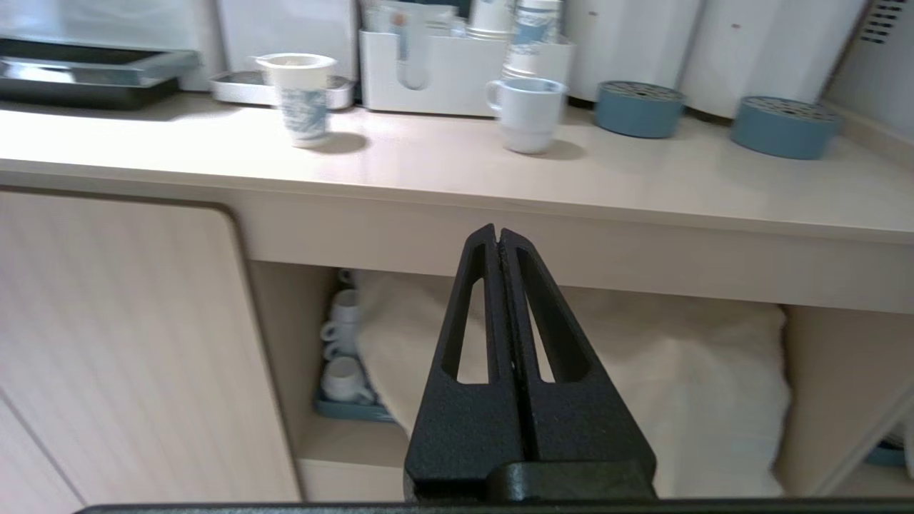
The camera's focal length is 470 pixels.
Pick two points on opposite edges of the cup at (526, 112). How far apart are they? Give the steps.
Physical size ≈ 9.4 cm
Opposite edges: (526, 78), (526, 153)
Apparent size = 153 - 78 = 75 px
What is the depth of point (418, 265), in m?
0.515
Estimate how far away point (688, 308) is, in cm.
77.0
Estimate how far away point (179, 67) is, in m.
0.621
